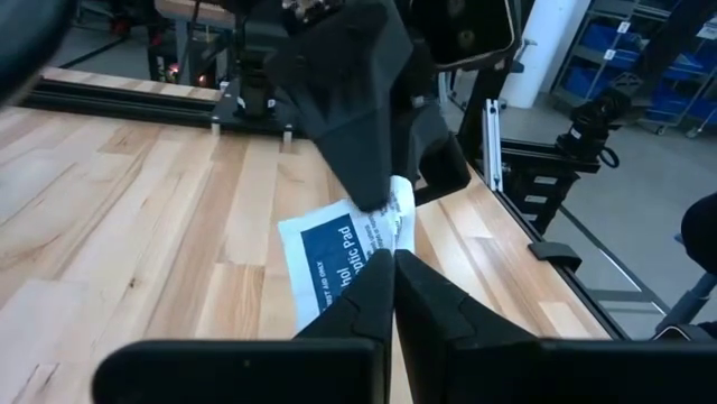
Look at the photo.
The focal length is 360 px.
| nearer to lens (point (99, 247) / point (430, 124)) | point (430, 124) |
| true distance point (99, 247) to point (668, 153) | 460.1cm |
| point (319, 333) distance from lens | 6.0cm |
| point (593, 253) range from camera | 196.8cm |
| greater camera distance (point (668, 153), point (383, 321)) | point (668, 153) |
